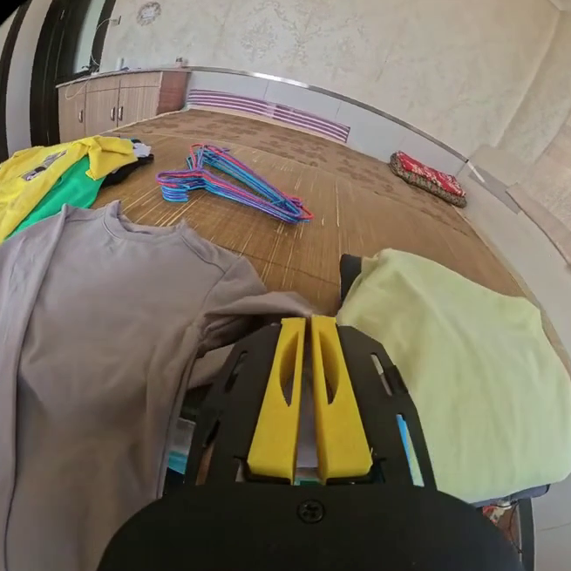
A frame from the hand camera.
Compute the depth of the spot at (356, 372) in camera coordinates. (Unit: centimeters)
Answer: 8.0cm
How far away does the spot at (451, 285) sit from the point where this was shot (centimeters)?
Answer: 25.9cm
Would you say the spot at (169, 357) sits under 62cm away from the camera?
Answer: yes
